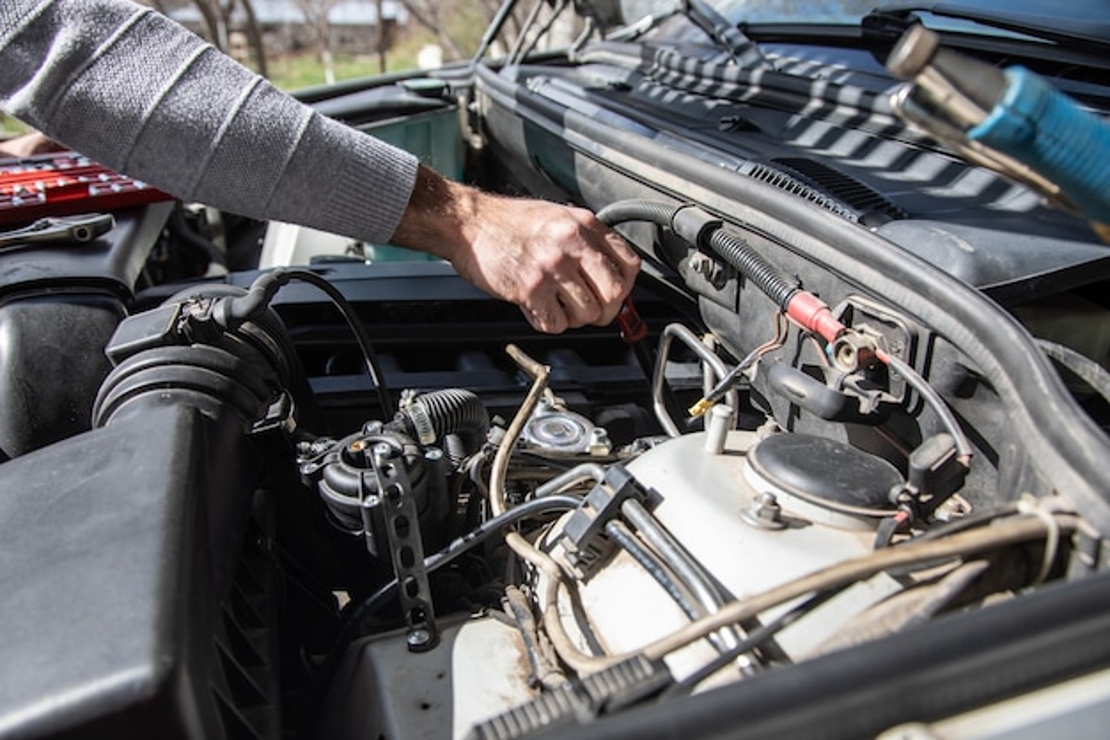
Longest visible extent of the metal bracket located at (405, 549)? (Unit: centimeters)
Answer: 13.8 cm
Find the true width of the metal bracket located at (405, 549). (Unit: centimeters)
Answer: 2.1 cm
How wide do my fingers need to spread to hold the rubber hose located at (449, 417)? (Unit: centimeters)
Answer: 4.7 cm
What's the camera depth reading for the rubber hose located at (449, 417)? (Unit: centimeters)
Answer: 89.5 cm
